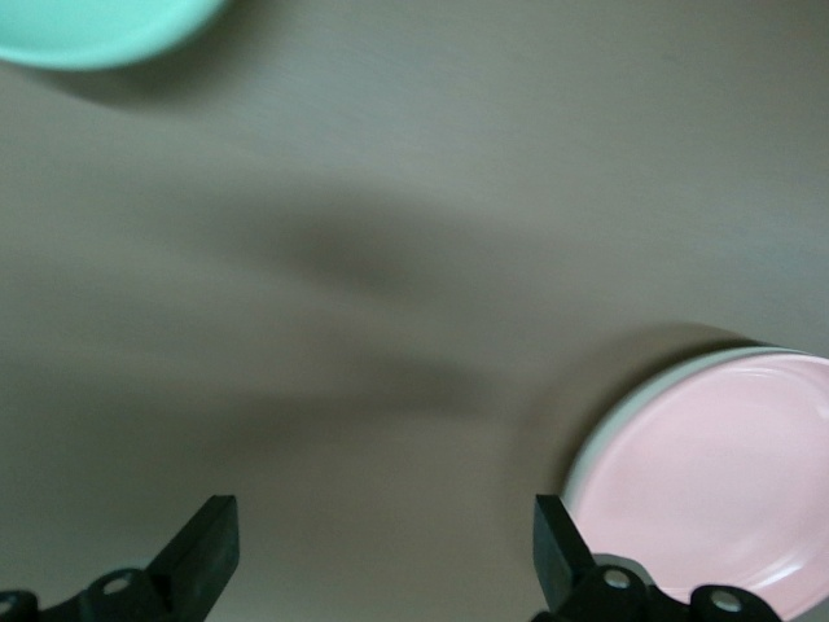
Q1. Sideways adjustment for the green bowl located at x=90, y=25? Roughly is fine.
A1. Left: 115 mm.

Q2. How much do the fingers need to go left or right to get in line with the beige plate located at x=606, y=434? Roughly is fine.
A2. Right: 118 mm.

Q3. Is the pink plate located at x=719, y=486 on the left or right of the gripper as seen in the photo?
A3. Right.

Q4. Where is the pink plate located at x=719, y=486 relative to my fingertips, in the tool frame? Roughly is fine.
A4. Right: 205 mm / down: 61 mm / forward: 153 mm.

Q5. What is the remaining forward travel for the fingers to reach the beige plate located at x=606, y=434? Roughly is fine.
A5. 121 mm.

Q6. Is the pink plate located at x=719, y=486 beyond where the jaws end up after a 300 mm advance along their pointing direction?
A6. Nope.

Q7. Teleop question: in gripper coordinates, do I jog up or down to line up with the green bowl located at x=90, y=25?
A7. Up.

